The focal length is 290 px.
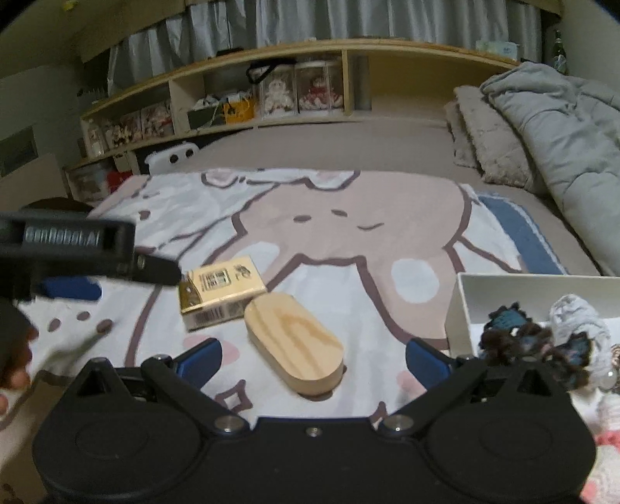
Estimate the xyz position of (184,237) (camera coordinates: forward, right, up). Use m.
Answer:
(0.347, -0.173, 0.040)

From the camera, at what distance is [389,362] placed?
194mm

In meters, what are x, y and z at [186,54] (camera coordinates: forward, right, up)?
(1.060, -0.666, 1.093)

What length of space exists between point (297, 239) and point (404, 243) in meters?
0.120

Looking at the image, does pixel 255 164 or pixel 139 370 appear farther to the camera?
pixel 255 164

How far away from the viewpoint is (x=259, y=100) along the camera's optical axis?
0.974 m

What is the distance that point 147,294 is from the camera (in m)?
0.259

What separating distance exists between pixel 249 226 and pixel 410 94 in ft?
3.402

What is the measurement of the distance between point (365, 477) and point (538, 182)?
678mm

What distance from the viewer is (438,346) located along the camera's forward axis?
0.659ft

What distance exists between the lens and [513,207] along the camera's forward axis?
36.6 centimetres

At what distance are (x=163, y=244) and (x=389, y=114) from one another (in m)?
0.976

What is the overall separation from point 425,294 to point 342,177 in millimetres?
274

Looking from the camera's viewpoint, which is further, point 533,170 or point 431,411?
point 533,170

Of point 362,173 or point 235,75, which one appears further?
point 235,75

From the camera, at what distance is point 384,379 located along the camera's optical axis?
0.183 meters

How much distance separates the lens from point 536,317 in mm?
191

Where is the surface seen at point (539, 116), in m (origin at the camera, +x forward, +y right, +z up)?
(0.398, 0.461, 0.314)

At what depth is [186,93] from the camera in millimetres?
983

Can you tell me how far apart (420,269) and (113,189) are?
1652 mm

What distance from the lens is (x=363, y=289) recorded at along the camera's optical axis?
0.836 feet

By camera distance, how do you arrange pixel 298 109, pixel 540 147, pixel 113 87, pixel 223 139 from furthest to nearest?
pixel 113 87 > pixel 298 109 > pixel 223 139 > pixel 540 147

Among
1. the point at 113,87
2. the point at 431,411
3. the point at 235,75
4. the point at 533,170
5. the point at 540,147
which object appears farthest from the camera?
the point at 113,87
